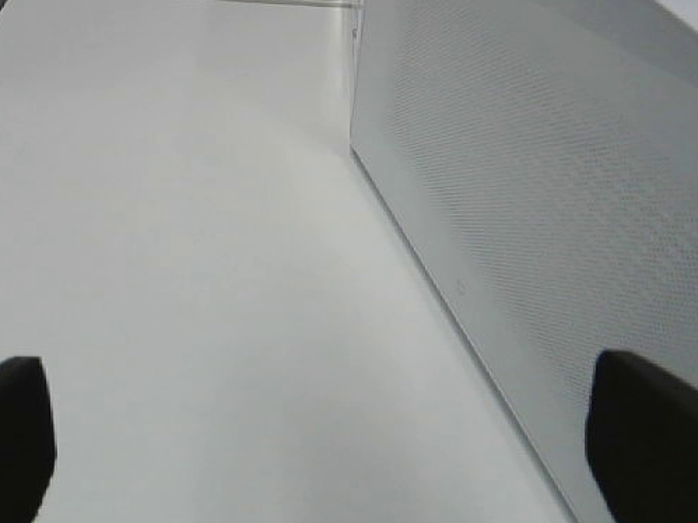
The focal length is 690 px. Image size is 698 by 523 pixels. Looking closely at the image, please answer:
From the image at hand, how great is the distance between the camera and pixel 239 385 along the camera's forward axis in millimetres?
407

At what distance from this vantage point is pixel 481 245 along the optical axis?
0.389 metres

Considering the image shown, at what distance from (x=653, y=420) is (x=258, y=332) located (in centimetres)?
34.2

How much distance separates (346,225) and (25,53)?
34.7cm

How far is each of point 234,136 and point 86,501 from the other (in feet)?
0.964

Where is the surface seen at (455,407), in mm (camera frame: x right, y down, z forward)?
(61, 84, 405)

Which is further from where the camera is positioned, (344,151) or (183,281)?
(344,151)

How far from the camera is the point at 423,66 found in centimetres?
40.0

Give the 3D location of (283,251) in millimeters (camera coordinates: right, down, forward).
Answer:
(-45, -7, 473)

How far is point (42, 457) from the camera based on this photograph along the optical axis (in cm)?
11.7

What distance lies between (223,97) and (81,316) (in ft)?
0.770

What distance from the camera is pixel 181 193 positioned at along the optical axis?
0.503 metres

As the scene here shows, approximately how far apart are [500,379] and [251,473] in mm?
152

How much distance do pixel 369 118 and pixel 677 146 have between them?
278 mm

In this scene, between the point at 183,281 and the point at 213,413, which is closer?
the point at 213,413

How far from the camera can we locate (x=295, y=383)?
0.410 metres

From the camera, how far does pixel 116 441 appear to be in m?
0.382

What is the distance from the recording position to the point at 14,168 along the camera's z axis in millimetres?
511

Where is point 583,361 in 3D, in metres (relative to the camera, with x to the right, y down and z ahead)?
(0.108, 0.046, 0.326)

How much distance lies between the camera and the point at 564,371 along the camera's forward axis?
346mm

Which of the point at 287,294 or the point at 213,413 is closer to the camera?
the point at 213,413

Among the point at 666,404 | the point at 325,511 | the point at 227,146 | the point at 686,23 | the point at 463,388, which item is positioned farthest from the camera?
the point at 227,146

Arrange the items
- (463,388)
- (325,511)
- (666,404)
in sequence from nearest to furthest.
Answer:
(666,404) → (325,511) → (463,388)
